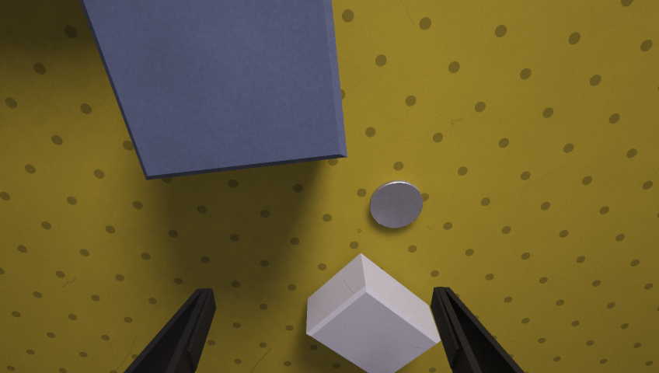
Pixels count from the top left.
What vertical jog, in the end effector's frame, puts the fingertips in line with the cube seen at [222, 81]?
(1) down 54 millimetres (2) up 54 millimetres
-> (2)
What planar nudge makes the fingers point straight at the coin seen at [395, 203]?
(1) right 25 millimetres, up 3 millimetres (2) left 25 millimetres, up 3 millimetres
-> (1)
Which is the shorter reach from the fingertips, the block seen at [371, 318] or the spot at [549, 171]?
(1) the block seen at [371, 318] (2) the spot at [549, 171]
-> (1)
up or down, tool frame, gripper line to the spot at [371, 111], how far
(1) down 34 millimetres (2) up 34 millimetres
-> (2)
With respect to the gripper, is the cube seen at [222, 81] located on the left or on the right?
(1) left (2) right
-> (1)
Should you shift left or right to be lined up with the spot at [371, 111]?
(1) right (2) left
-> (1)
